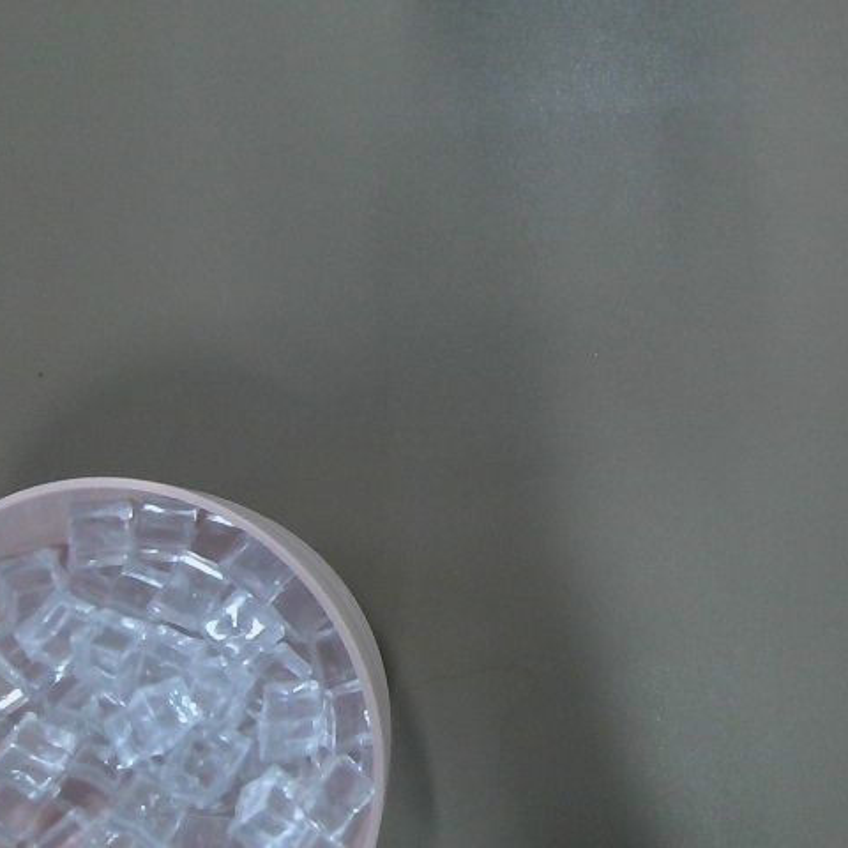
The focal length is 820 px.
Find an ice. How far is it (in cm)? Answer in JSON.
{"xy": [30, 764], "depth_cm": 33.1}
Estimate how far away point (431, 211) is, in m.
0.38
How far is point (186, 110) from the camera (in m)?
0.38
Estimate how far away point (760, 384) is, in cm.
36.4
